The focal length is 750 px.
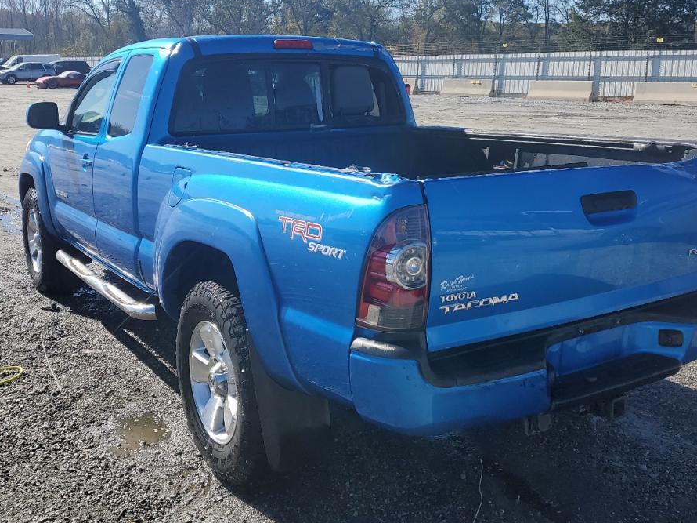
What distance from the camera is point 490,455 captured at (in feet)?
12.4

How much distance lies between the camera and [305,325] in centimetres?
282

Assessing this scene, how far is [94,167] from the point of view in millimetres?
4844

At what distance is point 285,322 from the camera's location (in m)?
2.91

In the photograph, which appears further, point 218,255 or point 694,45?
point 694,45

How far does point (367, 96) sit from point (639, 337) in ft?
8.92

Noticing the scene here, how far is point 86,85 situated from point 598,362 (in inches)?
168

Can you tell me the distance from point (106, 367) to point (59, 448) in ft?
3.46

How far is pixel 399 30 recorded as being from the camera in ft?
245

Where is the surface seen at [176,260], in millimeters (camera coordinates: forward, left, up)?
(3707, 847, 5)

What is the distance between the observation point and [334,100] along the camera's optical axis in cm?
494

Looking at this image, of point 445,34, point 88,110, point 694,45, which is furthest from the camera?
point 445,34

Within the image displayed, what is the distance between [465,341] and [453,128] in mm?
2807

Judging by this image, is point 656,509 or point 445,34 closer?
point 656,509

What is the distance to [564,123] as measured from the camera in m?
22.1

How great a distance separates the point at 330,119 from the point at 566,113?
2368 centimetres

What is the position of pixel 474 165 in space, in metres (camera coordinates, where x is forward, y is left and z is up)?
(4.93, -0.83, 0.64)

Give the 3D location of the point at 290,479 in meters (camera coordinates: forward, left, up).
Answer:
(3.52, 0.27, -1.00)

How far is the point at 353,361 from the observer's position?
2.62m

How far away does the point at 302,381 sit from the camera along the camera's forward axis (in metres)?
2.92

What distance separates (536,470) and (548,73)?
4027 cm

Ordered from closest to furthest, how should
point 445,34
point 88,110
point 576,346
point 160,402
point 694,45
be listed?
point 576,346 → point 160,402 → point 88,110 → point 694,45 → point 445,34
